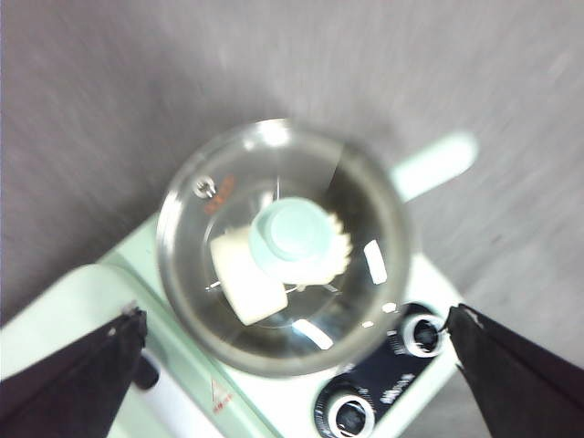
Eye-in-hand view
- What is the true 3D distance from the green lid knob at (289, 234) to the plain block bun at (245, 278)?
A. 2 cm B. 7 cm C. 3 cm
- B
- How much farther from the camera is the surface at (198, 125) than the plain block bun at (245, 278)?
A. 10 cm B. 5 cm C. 15 cm D. 7 cm
- C
- Checking: how far is the surface at (171, 123) from the surface at (499, 225)?
A. 21 cm B. 13 cm C. 35 cm
- C
- How much distance separates the camera from the green lid knob at (289, 234)?
A. 46 cm B. 21 cm
- B
- How far apart, point to point, are the surface at (387, 246) and the surface at (23, 400)?
A. 22 cm B. 76 cm C. 33 cm D. 50 cm
- A
- How far is it from the surface at (184, 49) over to the surface at (214, 207)?
A. 24 cm B. 38 cm
- A
